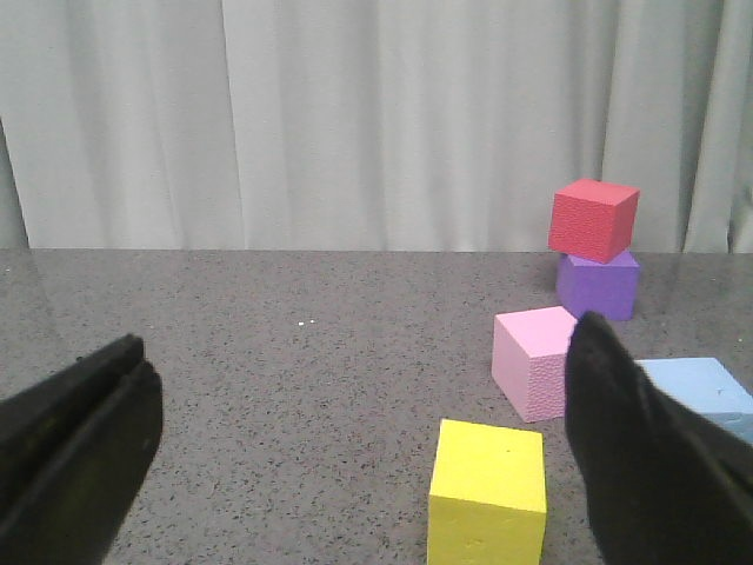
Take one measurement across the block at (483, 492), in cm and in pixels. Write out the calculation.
True size ≈ 5.9 cm
Edge pixels: (429, 491), (544, 495)
Apparent size = sqrt((544 - 429)^2 + (495 - 491)^2) = 115 px
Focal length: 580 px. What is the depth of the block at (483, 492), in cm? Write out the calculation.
Distance = focal length * true size / apparent size = 580 * 5.9 / 115 = 29.8 cm
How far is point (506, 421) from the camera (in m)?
0.44
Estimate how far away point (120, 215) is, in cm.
74.7
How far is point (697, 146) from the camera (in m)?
0.67
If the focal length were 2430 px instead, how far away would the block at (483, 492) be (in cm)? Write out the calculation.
Distance = focal length * true size / apparent size = 2430 * 5.9 / 115 = 124.7 cm
